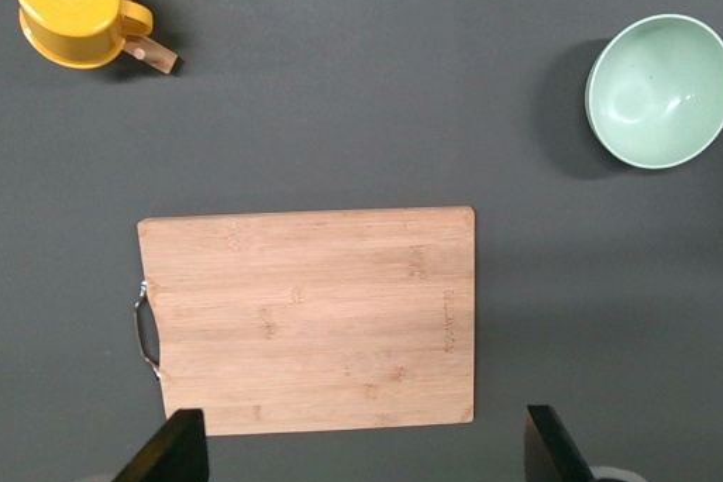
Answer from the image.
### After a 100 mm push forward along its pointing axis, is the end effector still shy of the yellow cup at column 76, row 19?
Yes

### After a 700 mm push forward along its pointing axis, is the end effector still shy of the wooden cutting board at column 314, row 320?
No

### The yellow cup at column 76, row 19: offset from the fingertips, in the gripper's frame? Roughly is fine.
Left: 0.23 m, up: 0.20 m, forward: 0.26 m

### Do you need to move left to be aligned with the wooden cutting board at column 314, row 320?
Yes

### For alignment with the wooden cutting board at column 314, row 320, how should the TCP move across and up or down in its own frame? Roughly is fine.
Left: 0.08 m, down: 0.06 m

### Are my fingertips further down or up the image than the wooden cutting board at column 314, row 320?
Down

